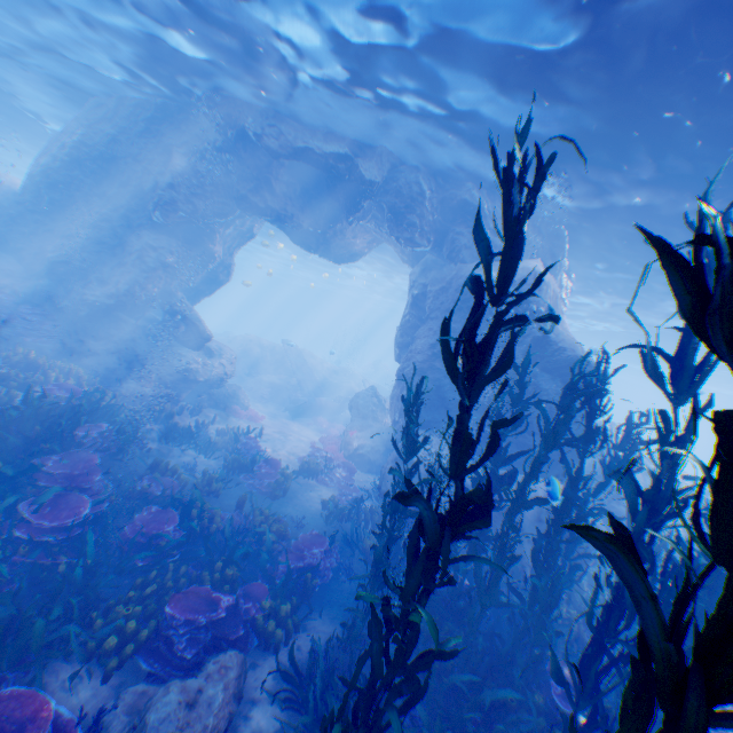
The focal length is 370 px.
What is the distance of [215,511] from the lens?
9.55 metres

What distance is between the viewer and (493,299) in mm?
3211

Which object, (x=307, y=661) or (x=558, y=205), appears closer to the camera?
(x=307, y=661)

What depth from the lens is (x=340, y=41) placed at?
8.99 m

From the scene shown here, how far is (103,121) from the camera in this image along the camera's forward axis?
15.7 m

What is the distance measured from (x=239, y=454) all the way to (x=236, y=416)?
22.1 ft

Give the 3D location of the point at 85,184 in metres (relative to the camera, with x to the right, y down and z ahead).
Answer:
(-12.59, -8.13, 16.41)

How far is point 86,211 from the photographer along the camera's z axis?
54.5 ft

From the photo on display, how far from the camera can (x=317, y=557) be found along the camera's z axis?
9469mm

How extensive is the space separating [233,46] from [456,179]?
27.0 ft

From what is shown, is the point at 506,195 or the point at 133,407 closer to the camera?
the point at 506,195

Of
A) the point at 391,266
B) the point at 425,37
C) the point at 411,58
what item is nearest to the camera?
the point at 425,37

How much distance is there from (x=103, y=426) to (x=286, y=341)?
21007mm

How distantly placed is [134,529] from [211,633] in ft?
9.76

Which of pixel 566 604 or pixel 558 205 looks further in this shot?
pixel 558 205

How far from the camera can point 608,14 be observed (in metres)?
6.54

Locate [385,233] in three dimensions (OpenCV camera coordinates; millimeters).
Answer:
(856, -6041, 16594)

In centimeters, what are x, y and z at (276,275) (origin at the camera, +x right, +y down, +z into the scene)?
(-1740, -1762, 7094)

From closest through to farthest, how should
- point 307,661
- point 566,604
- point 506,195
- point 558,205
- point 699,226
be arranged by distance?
point 699,226
point 506,195
point 307,661
point 566,604
point 558,205

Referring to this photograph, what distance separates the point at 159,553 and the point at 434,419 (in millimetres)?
9568

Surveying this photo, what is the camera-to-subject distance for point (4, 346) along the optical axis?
46.2 feet

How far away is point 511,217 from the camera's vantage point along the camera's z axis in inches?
115

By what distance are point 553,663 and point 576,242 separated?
53.5 feet
